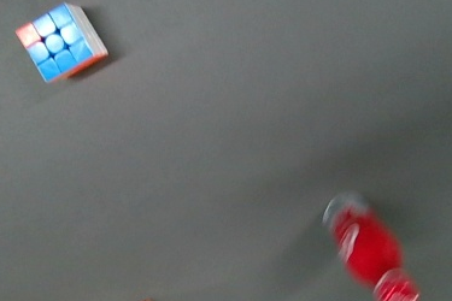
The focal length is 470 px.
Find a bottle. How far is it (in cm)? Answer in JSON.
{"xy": [369, 248], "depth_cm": 41.8}
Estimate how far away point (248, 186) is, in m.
0.53
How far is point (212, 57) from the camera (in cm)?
49.8
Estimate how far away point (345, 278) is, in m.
0.56
